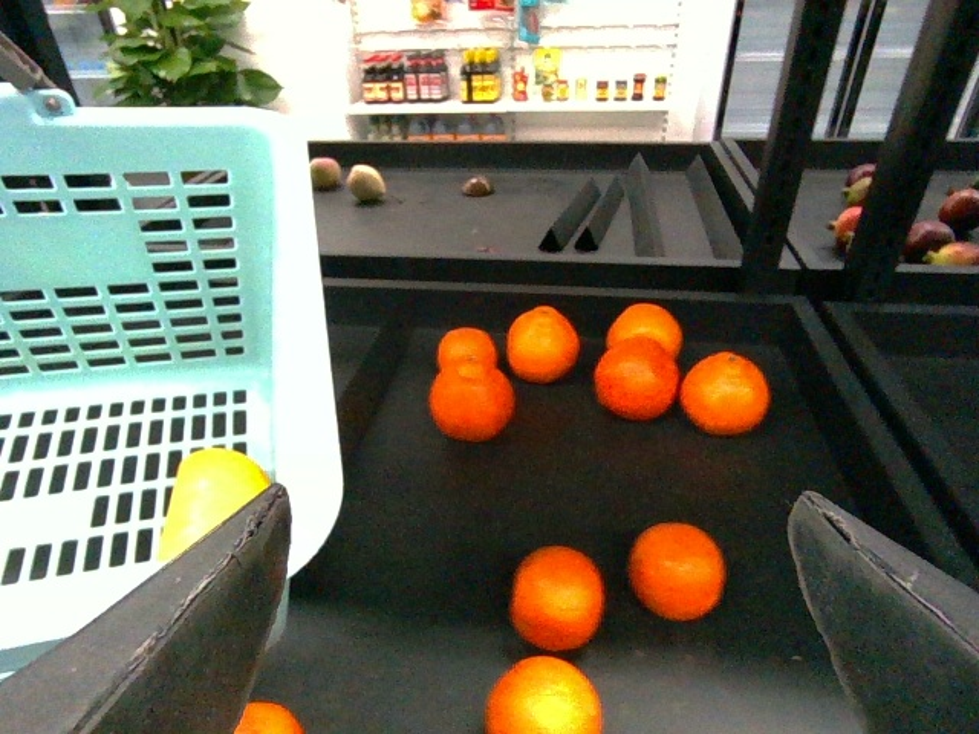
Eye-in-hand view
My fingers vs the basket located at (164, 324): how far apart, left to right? From here, 229 mm left.
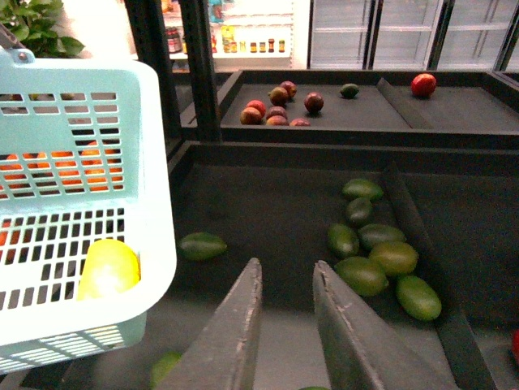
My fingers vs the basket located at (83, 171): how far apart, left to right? From here, 231 mm left.
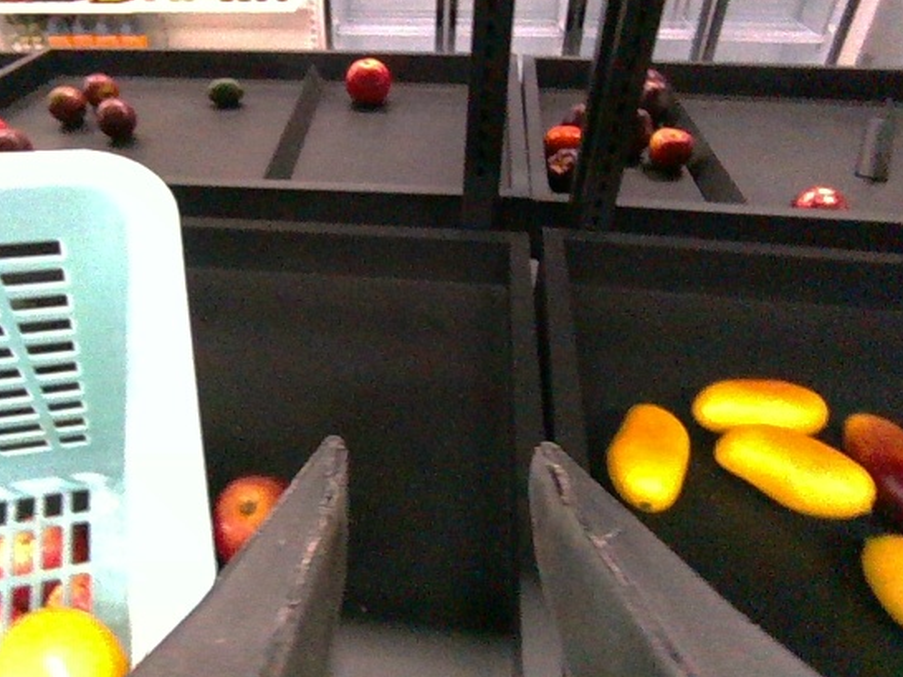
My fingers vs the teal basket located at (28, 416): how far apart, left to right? From here, 186 mm left.
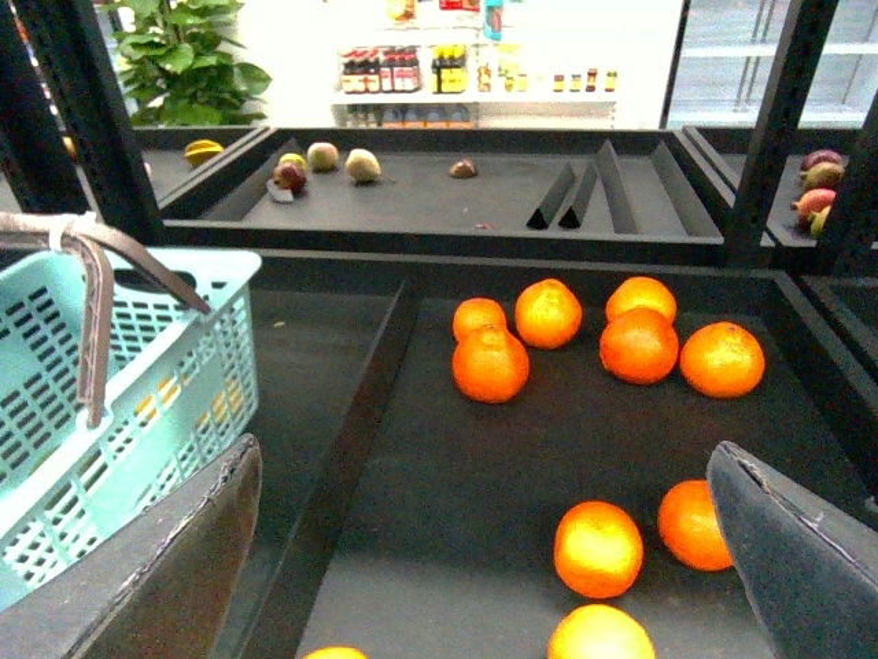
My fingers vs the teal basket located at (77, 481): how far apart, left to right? From here, 250 mm left.
